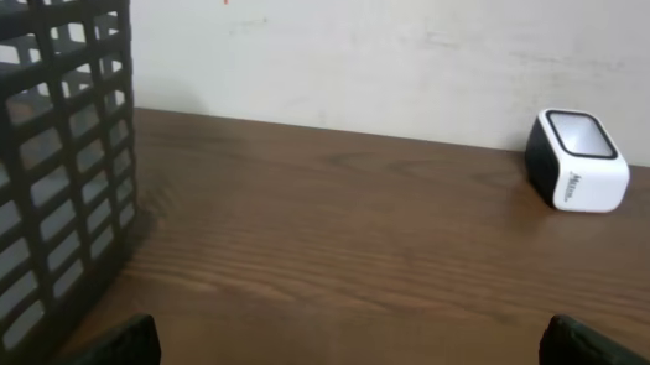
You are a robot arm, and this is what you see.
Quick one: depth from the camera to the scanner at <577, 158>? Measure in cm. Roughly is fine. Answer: That's 45 centimeters.
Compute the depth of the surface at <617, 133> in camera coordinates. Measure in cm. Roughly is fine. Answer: About 58 centimeters from the camera.
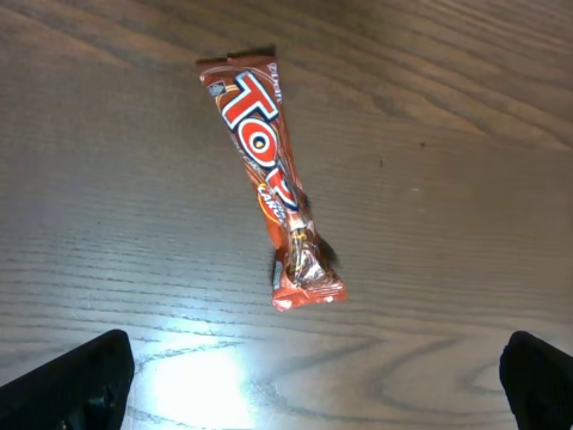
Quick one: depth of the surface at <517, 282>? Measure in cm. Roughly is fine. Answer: That's 34 centimeters.
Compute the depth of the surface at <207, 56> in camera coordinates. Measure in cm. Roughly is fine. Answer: About 25 centimeters from the camera.
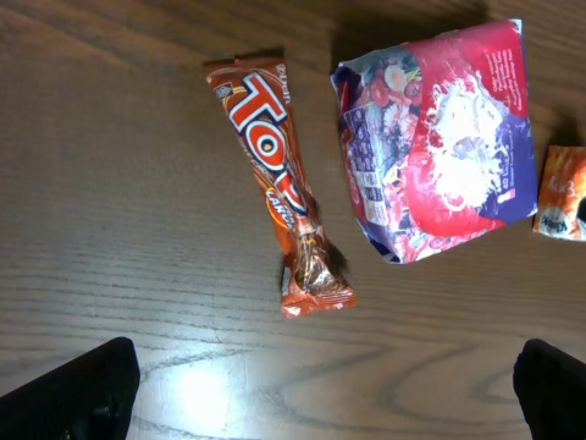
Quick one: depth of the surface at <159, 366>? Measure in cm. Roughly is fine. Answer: That's 28 centimeters.
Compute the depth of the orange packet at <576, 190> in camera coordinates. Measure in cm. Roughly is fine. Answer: About 29 centimeters from the camera.
